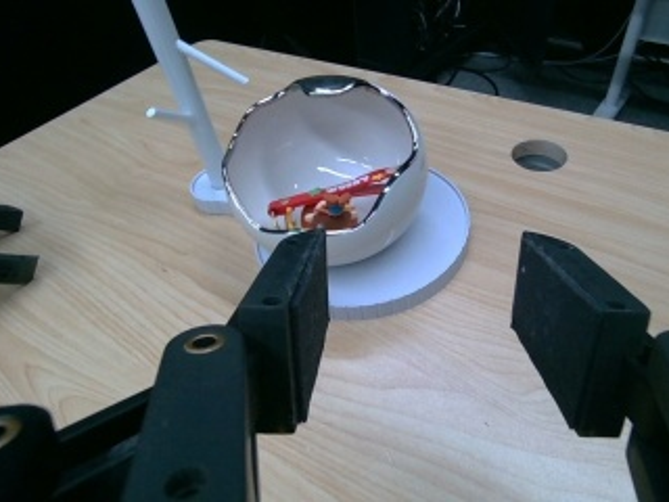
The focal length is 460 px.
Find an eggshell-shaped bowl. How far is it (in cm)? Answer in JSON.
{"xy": [327, 137], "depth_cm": 35.9}
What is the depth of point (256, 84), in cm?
56.6
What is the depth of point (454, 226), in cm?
34.5
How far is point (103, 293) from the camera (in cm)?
35.0
